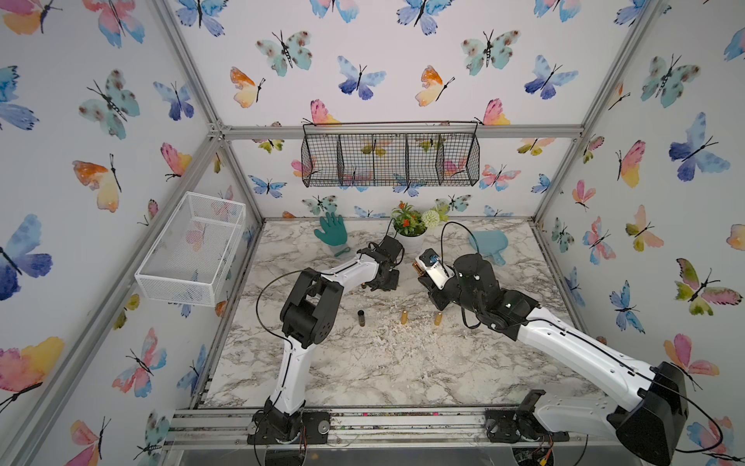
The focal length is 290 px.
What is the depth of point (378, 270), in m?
0.75
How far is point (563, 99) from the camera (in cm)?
89.6
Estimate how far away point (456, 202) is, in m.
1.21
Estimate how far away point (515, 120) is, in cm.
95.1
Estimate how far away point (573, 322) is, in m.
0.96
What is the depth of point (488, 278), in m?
0.56
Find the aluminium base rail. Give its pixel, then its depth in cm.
(413, 426), 76.7 cm
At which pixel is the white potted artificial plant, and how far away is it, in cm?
(404, 216), 100.7 cm
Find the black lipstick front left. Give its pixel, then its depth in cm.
(362, 320), 91.3 cm
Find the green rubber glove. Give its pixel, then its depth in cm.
(334, 235), 118.4 cm
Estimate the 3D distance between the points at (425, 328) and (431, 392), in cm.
18.6
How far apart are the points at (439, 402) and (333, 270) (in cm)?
48.4
